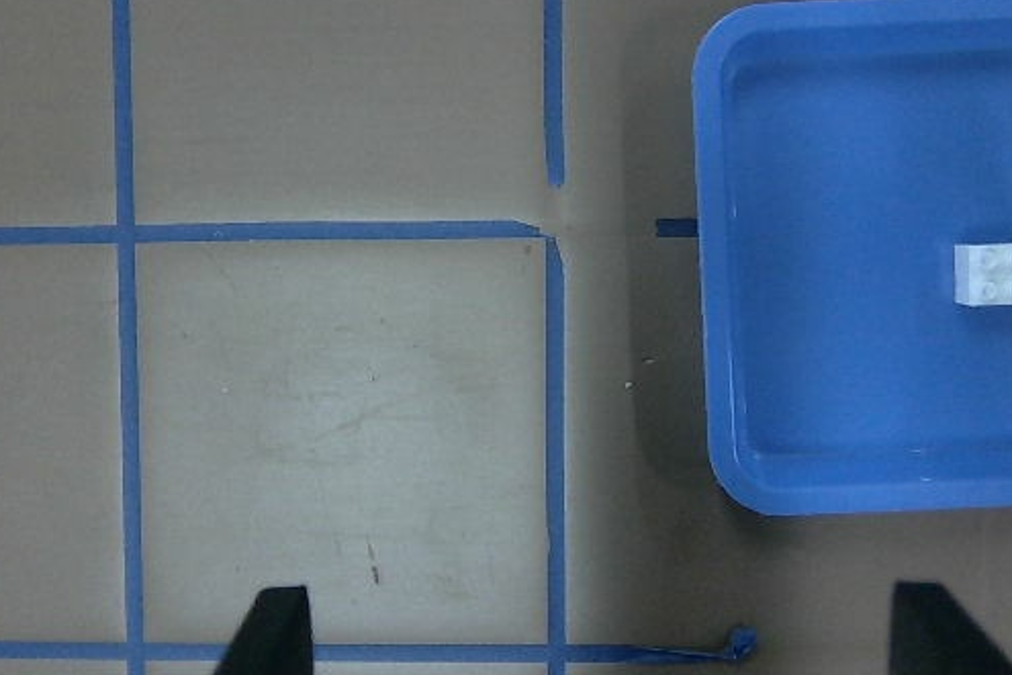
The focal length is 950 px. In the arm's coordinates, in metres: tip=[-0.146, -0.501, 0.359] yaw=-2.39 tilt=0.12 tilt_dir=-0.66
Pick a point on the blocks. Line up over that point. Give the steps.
Blocks: pixel (998, 279)
Where the gripper would land: (574, 357)
Error right in the image ≈ 0.224 m
Error up in the image ≈ 0.039 m
Image right, in the arm's axes = (cos(yaw), sin(yaw)) = (cos(-2.39), sin(-2.39)) = (-0.731, -0.683)
Image up, in the arm's axes = (-sin(yaw), cos(yaw)) = (0.683, -0.731)
Move = error right · image right + error up · image up = 0.224 · (-0.731, -0.683) + 0.039 · (0.683, -0.731) = (-0.137, -0.182) m
New position = tip + move = (-0.146, -0.501) + (-0.137, -0.182) = (-0.283, -0.683) m
Length of the move = √((-0.137)² + (-0.182)²) = 0.228 m
Lined up to begin with (within 0.02 m)? 0.228 ≥ 0.02, so no
